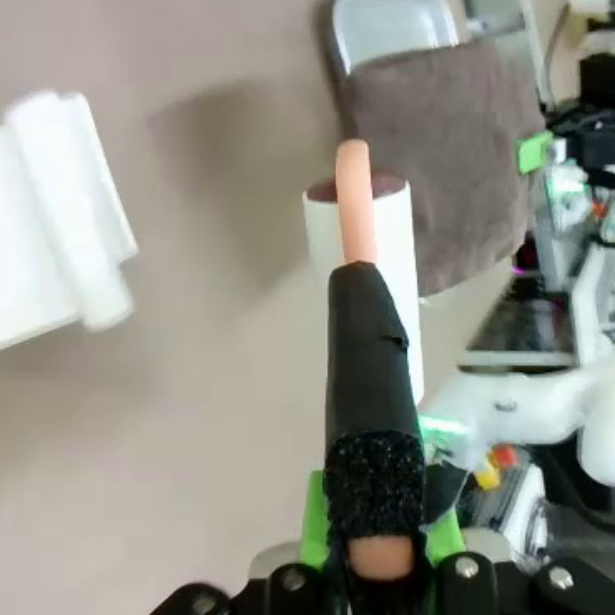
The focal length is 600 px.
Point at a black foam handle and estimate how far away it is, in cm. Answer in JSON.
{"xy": [369, 381], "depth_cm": 12.6}
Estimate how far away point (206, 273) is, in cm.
42.5
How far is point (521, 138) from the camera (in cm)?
38.0
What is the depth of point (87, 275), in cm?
24.2
